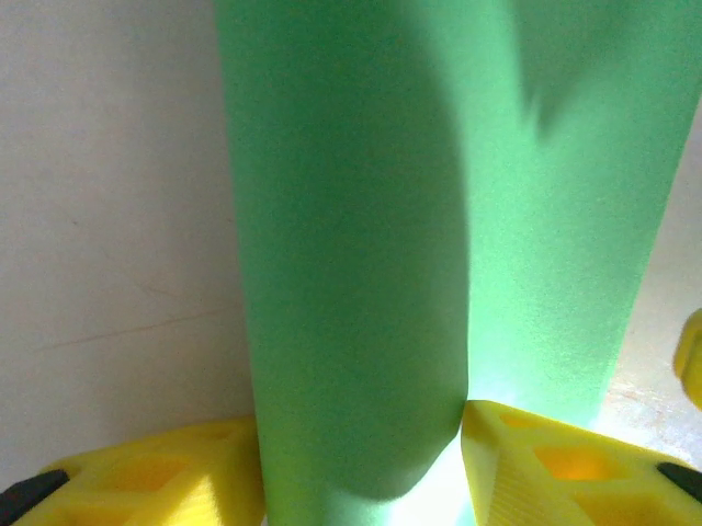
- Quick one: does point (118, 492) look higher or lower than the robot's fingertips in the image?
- In the image, point (118, 492) appears lower than the robot's fingertips.
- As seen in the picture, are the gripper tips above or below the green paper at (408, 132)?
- In the picture, the gripper tips are below the green paper at (408, 132).
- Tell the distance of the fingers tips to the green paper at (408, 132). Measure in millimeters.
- It measures 63 mm.
